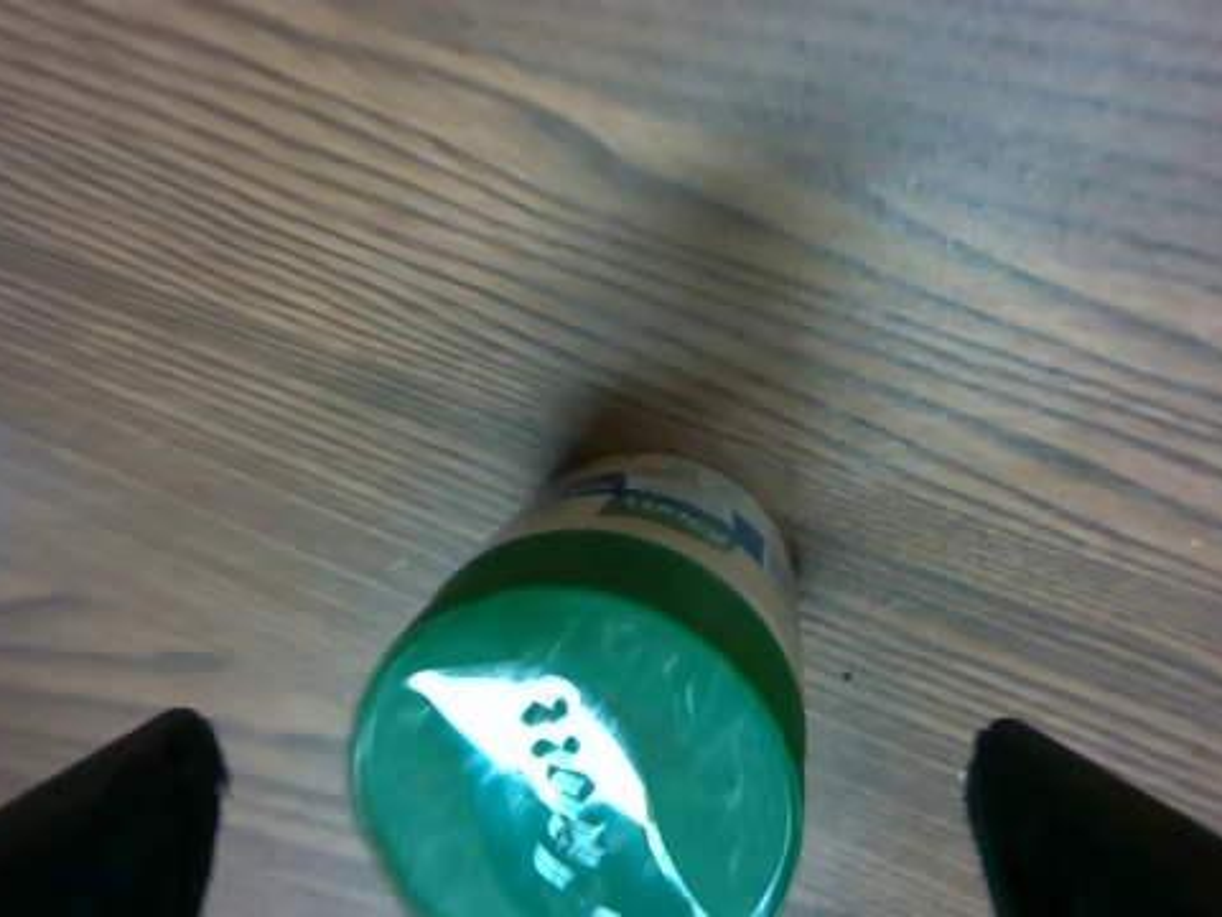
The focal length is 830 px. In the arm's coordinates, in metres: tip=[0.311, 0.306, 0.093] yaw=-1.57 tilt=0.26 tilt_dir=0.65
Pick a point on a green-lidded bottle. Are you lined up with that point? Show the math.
Green-lidded bottle: at (579, 739)
Spot straight below the gripper: (631, 694)
Offset right in the image: about -0.007 m
Offset up in the image: about -0.007 m
Image right, in the arm's axes = (cos(yaw), sin(yaw)) = (cos(-1.57), sin(-1.57)) = (0.001, -1.000)
Image up, in the arm's axes = (-sin(yaw), cos(yaw)) = (1.000, 0.001)
Move = offset right * image right + offset up * image up = -0.007 * (0.001, -1.000) + (-0.007) * (1.000, 0.001) = (-0.007, 0.007) m
New position = tip + move = (0.311, 0.306) + (-0.007, 0.007) = (0.304, 0.313) m
Distance to move = sqrt((-0.007)^2 + 0.007^2) = 0.010 m
Lined up (within 0.02 m)? 0.010 < 0.02, so yes
